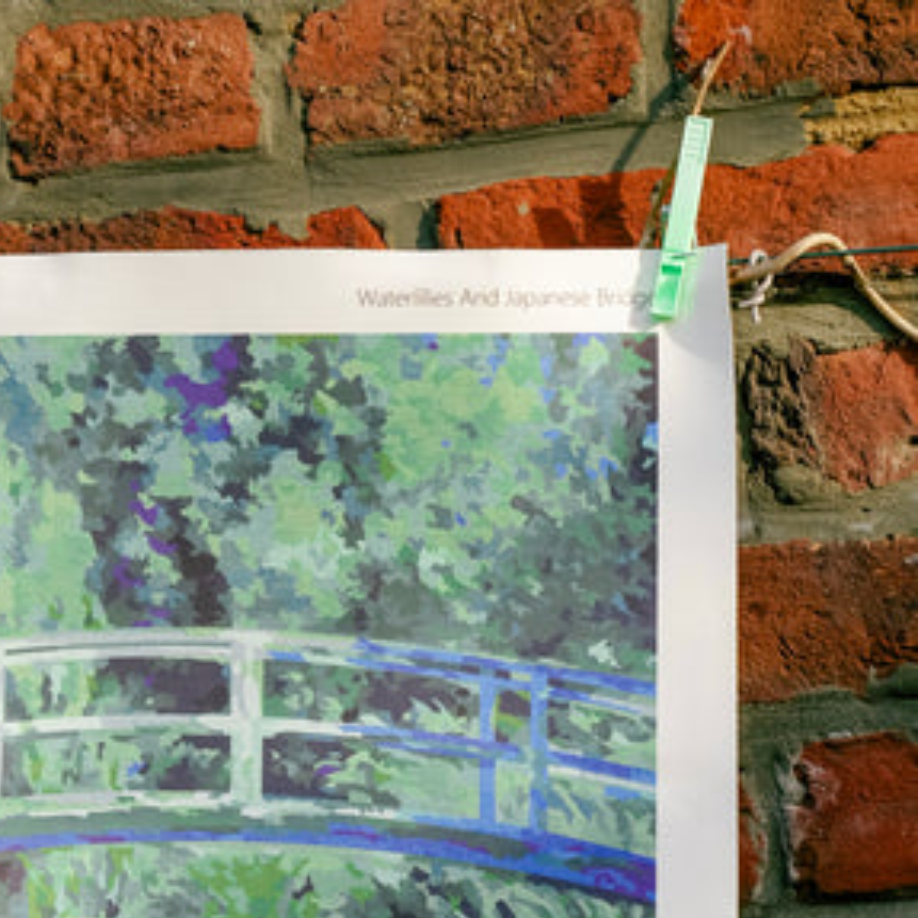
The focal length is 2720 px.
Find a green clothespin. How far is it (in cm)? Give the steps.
Position in the image: (682, 225)
Opposite edges: (666, 318), (695, 116)
Apparent size = sqrt((695 - 666)^2 + (318 - 116)^2) = 204 px
True size: about 7.8 cm
Depth = focal length * true size / apparent size = 2720 * 7.8 / 204 = 104.0 cm
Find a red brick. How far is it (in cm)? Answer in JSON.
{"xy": [135, 235], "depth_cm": 107.1}
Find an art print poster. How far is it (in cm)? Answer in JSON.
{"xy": [116, 887], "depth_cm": 103.4}
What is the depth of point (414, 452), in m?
1.040
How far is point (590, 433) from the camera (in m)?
1.036
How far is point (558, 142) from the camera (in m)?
1.064
